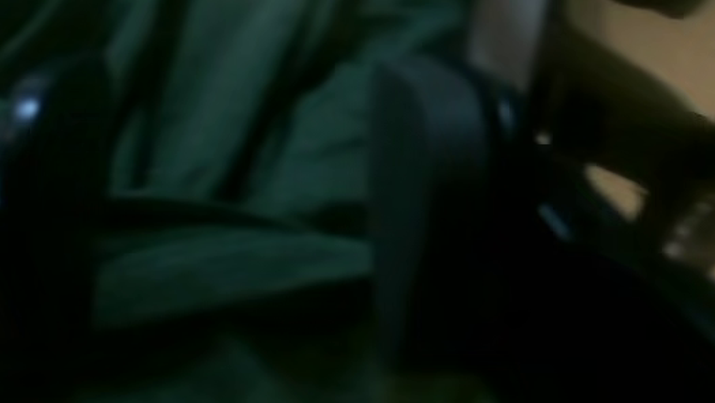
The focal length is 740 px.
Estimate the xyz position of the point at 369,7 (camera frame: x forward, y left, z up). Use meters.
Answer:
(0.246, -0.003, 0.065)

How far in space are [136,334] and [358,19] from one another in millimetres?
122

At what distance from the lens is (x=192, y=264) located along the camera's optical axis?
19.9cm

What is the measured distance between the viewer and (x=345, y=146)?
22.2cm

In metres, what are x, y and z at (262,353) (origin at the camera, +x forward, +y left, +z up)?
(0.201, 0.026, -0.041)

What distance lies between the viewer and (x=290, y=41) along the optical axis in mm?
227

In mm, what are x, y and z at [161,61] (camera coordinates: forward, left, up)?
(224, 62, 44)

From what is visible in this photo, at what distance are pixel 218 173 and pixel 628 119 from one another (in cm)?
95.3

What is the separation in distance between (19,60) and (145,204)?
0.059m

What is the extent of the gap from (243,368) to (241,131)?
0.224 feet

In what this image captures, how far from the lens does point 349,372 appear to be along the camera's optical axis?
0.204m

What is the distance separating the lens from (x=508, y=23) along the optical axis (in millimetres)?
267

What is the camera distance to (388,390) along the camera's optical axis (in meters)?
0.206

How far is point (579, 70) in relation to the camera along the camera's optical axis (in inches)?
42.52

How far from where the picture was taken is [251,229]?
207 millimetres

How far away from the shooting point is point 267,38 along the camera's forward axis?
8.93 inches
